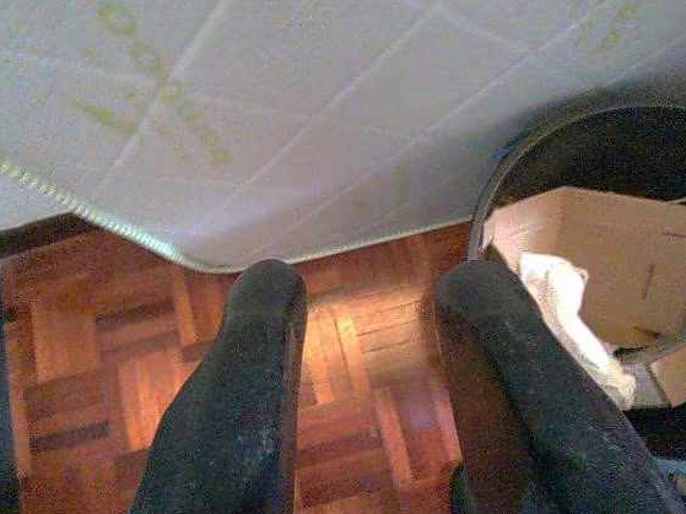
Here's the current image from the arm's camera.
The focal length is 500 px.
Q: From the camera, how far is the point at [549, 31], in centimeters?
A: The depth is 33.7 centimeters.
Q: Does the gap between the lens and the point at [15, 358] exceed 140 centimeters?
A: No.
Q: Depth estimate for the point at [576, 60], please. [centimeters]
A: The depth is 37.6 centimeters.
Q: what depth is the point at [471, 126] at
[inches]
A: About 16.9 inches from the camera.
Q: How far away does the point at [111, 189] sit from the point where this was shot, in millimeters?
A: It's 401 millimeters away.
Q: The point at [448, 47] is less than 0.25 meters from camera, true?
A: No.
